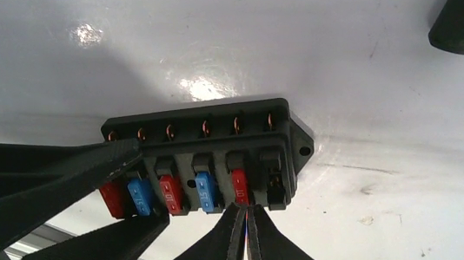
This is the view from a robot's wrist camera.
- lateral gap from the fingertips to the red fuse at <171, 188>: left 30 mm
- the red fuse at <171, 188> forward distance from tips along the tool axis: 9 mm
